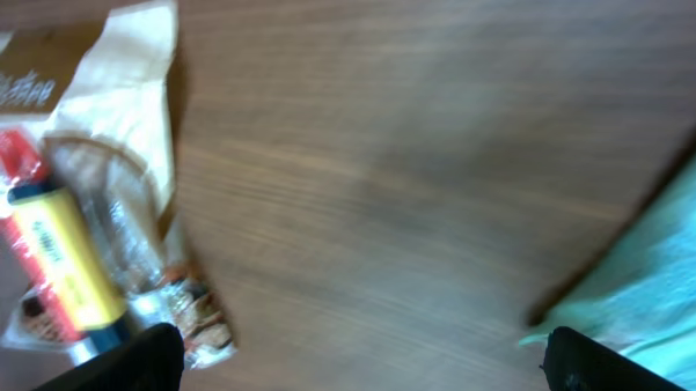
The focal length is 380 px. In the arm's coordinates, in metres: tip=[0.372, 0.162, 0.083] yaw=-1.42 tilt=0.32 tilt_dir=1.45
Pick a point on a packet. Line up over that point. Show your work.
Packet: pixel (83, 69)
Where the gripper would land: (426, 220)
Offset right in the picture ≈ -0.164 m
Offset up in the picture ≈ 0.066 m
Picture right, in the arm's axes = (cos(yaw), sin(yaw)) = (cos(-1.42), sin(-1.42)) = (0.150, -0.989)
Picture up, in the arm's axes = (-sin(yaw), cos(yaw)) = (0.989, 0.150)
Move = offset right · picture right + offset up · picture up = -0.164 · (0.150, -0.989) + 0.066 · (0.989, 0.150) = (0.041, 0.172) m
Target = tip + move = (0.372, 0.162) + (0.041, 0.172) = (0.413, 0.334) m
Length of the move = √(0.041² + 0.172²) = 0.177 m
Lined up before the move (within 0.02 m)? 0.177 ≥ 0.02, so no
